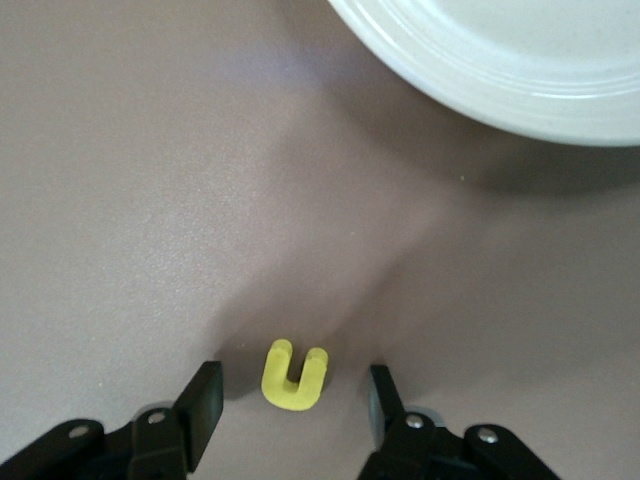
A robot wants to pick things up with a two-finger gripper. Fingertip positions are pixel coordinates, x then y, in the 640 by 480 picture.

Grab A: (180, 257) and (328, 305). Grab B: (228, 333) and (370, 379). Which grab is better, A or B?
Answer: B

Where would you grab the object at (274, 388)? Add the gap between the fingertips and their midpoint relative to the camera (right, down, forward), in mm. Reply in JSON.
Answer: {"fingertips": [[238, 360], [350, 388]], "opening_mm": 46, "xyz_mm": [-11, 52, 152]}

